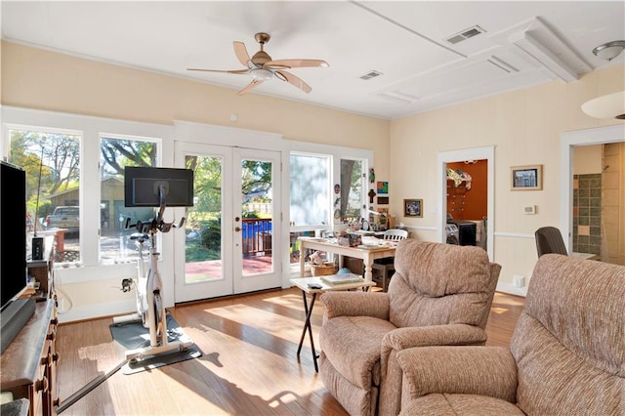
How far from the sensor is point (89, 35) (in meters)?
3.16

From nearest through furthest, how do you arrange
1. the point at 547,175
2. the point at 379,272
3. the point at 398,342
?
the point at 398,342 → the point at 547,175 → the point at 379,272

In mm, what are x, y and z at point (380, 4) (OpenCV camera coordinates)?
(535, -1605, 2664)

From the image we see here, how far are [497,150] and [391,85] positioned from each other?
1831mm

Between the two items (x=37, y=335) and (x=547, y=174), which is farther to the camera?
(x=547, y=174)

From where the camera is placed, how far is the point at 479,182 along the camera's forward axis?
7.79 metres

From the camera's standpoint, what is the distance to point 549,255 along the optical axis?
1667 millimetres

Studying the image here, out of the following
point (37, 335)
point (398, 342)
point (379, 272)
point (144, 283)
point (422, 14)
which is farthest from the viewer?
point (379, 272)

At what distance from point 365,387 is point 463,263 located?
95 centimetres

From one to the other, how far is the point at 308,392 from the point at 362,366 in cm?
72

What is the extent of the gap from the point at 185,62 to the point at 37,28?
1.28 m

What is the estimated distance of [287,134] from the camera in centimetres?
511

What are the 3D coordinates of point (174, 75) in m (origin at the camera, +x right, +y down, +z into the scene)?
(-1.69, -1.61, 4.12)

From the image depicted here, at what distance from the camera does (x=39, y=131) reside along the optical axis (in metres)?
3.44

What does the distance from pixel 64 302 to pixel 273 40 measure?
3.44 m

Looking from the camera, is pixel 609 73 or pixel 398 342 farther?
pixel 609 73

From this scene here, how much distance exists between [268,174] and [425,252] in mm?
3023

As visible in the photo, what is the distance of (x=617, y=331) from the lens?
124cm

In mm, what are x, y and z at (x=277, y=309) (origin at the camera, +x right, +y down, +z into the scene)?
(-421, 1229, 4109)

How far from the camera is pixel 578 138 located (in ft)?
13.4

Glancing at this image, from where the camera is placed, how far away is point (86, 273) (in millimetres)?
3641

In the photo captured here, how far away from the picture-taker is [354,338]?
79.8 inches
